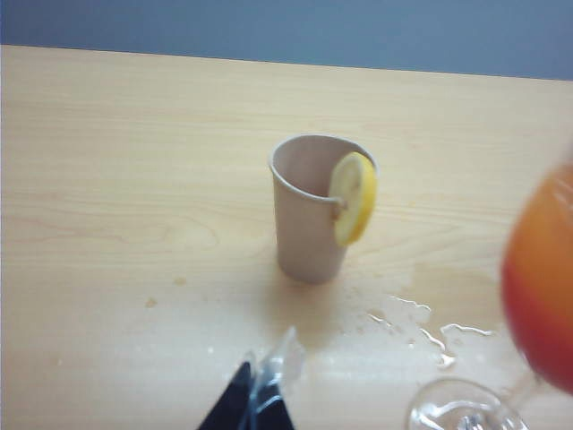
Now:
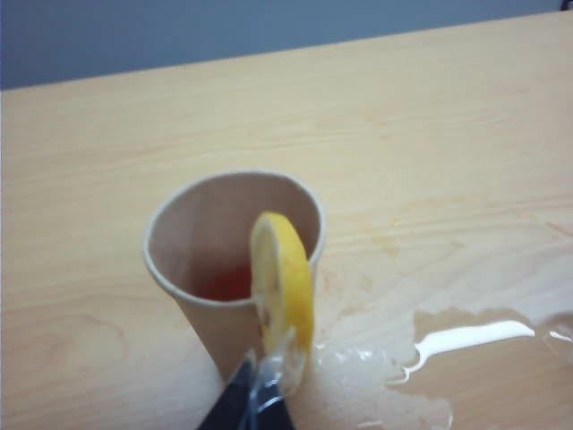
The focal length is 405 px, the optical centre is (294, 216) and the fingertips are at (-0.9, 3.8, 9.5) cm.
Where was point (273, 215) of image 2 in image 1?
[356, 153]
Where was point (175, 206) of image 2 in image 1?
[285, 146]
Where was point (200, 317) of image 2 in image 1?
[295, 206]
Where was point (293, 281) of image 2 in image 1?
[366, 181]
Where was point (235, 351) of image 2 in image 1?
[305, 238]
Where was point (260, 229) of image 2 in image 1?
[346, 162]
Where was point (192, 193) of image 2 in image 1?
[295, 142]
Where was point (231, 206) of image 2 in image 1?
[314, 157]
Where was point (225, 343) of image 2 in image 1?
[302, 228]
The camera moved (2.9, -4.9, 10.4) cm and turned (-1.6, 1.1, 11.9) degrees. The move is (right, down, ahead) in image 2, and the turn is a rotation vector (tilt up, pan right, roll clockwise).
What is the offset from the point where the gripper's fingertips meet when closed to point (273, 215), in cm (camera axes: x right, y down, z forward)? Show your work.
In image 1: (356, 153)
Lens distortion: small
Corrected for the turn = (356, 153) rotated by (1.6, -1.1, -11.9) degrees = (333, 131)
Disparity in y = 131 - 215 = -84 px
Pixels from centre = 131 - 216 = -85 px
Depth = (focal length * move down - pixels from centre * move ahead) / disparity = (405 * (-4.9) - (-85) * 10.4) / (-84) = (-1984.5 - (-884)) / (-84) = -1100.5 / (-84) = 13.1 cm
Right of the camera = (x - centre x) * depth / focal length = (273 - 294) * 13.1 / 405 = -0.7 cm
Down from the camera = (y - centre y) * depth / focal length = (215 - 216) * 13.1 / 405 = 0.0 cm
From the fingertips = (right, down, depth) - fingertips = (-0.7, 0.0, 13.1) - (-0.9, 3.8, 9.5) = (0.2, -3.8, 3.6) cm
Between the fingers? no
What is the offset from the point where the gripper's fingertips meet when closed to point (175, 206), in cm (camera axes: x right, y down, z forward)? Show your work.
In image 1: (285, 146)
Lens distortion: small
Corrected for the turn = (285, 146) rotated by (1.6, -1.1, -11.9) degrees = (262, 138)
Disparity in x = 262 - 175 = 87 px
Pixels from centre = 262 - 294 = -32 px
Depth = (focal length * move right - pixels from centre * move ahead) / disparity = (405 * 2.9 - (-32) * 10.4) / 87 = (1174.5 - (-332.8)) / 87 = 1507.3 / 87 = 17.3 cm
Right of the camera = (x - centre x) * depth / focal length = (175 - 294) * 17.3 / 405 = -5.1 cm
Down from the camera = (y - centre y) * depth / focal length = (206 - 216) * 17.3 / 405 = -0.4 cm
From the fingertips = (right, down, depth) - fingertips = (-5.1, -0.4, 17.3) - (-0.9, 3.8, 9.5) = (-4.2, -4.2, 7.8) cm
Between the fingers? no
